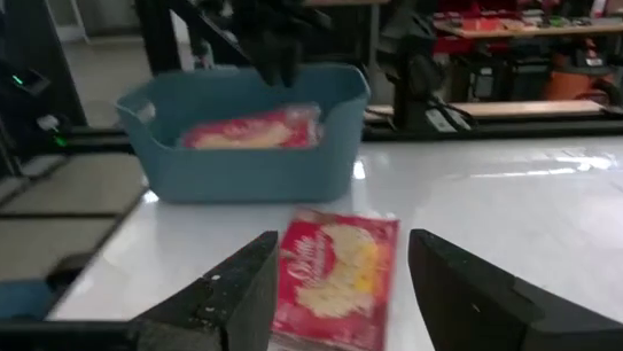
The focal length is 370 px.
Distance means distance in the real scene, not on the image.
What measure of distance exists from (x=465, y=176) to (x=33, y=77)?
0.636m

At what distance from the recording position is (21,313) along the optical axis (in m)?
0.302

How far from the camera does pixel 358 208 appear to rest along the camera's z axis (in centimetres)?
40.4

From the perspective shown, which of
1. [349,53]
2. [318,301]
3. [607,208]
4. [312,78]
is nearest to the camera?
[318,301]

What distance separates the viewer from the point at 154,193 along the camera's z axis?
42.1cm

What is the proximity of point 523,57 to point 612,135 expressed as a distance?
243.8 centimetres

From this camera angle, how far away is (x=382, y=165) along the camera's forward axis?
490 mm

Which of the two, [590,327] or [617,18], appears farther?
[617,18]

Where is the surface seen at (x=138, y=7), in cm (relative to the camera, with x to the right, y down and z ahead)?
(-22.5, -21.8, 47.9)

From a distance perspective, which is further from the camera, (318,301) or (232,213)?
(232,213)

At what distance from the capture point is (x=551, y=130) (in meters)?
0.539

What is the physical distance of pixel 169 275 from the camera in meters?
0.319

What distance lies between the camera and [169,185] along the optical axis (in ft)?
1.316

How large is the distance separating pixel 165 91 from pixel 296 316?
36.0 cm

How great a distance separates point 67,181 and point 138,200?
86.46 inches

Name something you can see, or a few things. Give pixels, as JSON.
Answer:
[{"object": "basket", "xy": [243, 145]}]

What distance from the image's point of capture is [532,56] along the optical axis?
2.621m

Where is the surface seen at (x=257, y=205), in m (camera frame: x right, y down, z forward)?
(-0.060, 0.034, 0.412)
